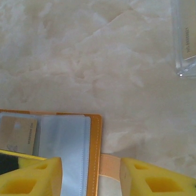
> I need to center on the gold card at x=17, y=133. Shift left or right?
Confirmed: left.
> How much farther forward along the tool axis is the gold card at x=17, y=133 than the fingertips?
About 11.7cm, forward only.
